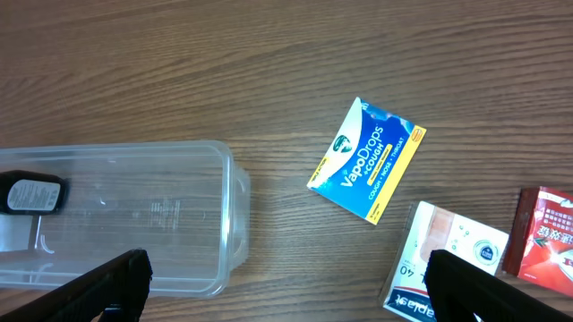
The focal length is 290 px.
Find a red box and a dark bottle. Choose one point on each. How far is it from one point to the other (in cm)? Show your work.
Red box: pixel (538, 260), depth: about 25.8 cm
Dark bottle: pixel (32, 191), depth: about 34.6 cm
Gap in the image plane: about 53.3 cm
Depth gap = 34.6 - 25.8 = 8.8 cm
Total distance = sqrt(gap in the image plane^2 + depth gap^2) = sqrt(53.3^2 + 8.8^2) = 54.0 cm
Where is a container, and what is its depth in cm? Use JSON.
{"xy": [158, 197], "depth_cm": 36.7}
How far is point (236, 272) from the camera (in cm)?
33.2
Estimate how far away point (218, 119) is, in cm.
37.4
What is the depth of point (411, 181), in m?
0.317
